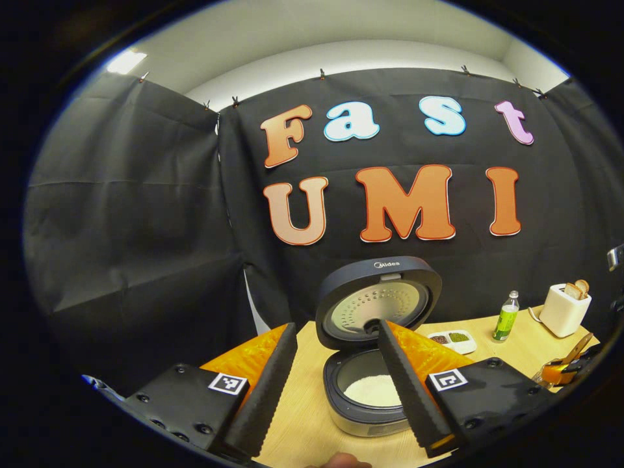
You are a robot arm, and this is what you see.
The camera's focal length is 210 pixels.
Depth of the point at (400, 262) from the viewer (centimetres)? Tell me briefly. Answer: The point at (400, 262) sits about 28.3 cm away.
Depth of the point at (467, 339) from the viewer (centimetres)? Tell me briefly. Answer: The point at (467, 339) sits about 46.9 cm away.
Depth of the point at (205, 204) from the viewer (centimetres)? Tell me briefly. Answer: The point at (205, 204) sits about 92.2 cm away.
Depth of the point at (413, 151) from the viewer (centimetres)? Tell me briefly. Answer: The point at (413, 151) sits about 66.8 cm away.
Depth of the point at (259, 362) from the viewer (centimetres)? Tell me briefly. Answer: The point at (259, 362) sits about 8.9 cm away.
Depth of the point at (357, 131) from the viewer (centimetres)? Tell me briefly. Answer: The point at (357, 131) sits about 74.8 cm away.
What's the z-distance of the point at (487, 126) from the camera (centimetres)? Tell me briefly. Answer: Looks like 51.6 cm.
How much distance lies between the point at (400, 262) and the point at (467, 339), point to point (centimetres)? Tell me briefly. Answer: Approximately 56.3 cm.
